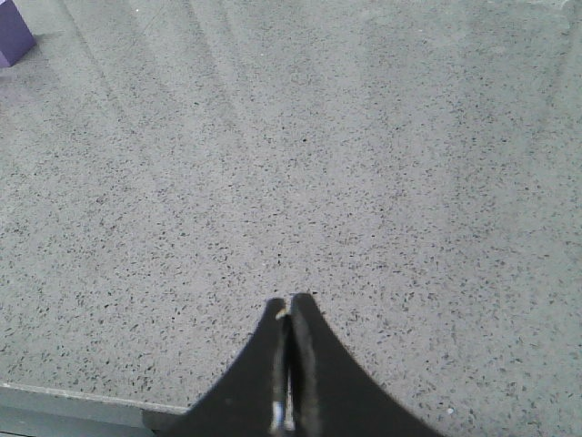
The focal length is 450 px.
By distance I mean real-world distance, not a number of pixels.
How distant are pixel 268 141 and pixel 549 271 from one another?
0.222 m

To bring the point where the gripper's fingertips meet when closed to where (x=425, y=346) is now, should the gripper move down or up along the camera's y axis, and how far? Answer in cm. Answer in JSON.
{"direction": "down", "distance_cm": 4.0}

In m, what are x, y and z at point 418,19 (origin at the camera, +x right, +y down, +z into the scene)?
(0.138, -0.198, 0.475)

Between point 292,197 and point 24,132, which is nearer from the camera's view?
point 292,197

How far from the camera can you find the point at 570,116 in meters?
0.337

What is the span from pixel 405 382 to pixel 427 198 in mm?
127

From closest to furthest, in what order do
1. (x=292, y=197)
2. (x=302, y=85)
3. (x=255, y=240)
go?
(x=255, y=240), (x=292, y=197), (x=302, y=85)

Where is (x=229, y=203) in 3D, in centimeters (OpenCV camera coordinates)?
(-4.3, -0.3, 33.1)

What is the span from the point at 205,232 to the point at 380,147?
0.148 metres

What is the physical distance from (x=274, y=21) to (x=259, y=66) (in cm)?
9.8

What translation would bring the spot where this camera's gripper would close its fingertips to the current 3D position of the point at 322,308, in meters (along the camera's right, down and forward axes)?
(0.017, 0.026, 0.143)

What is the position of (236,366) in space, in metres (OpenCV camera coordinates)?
(-0.009, 0.028, 0.081)

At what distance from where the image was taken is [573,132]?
0.325m

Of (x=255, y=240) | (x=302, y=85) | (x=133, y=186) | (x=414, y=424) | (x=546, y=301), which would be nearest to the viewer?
(x=414, y=424)

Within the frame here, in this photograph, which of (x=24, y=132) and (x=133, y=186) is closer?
(x=133, y=186)

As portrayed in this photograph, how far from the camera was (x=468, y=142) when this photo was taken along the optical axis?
33.5cm

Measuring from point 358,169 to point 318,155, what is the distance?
1.43 inches

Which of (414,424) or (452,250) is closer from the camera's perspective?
(414,424)

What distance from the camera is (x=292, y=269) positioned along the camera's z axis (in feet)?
0.924

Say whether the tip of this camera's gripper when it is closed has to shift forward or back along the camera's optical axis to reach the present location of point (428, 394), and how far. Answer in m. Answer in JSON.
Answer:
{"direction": "forward", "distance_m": 0.102}

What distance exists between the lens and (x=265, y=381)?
0.246 ft

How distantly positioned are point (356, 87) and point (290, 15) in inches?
7.13

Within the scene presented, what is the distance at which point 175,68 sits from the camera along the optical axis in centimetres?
48.5

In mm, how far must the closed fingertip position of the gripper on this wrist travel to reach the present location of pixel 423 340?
143

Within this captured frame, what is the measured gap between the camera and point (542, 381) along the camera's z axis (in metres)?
0.215

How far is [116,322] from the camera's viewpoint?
0.275m

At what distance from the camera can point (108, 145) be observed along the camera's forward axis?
40.5 centimetres
